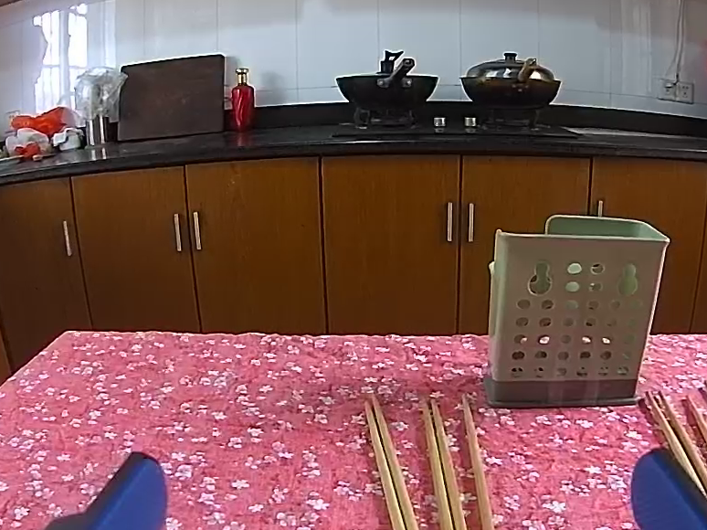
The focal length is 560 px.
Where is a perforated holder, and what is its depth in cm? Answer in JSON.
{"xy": [575, 293], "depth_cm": 41.0}
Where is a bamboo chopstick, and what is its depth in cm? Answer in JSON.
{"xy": [473, 446], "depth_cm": 38.8}
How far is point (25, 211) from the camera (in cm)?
145.1
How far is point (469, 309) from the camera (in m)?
1.645
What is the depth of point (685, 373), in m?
0.495
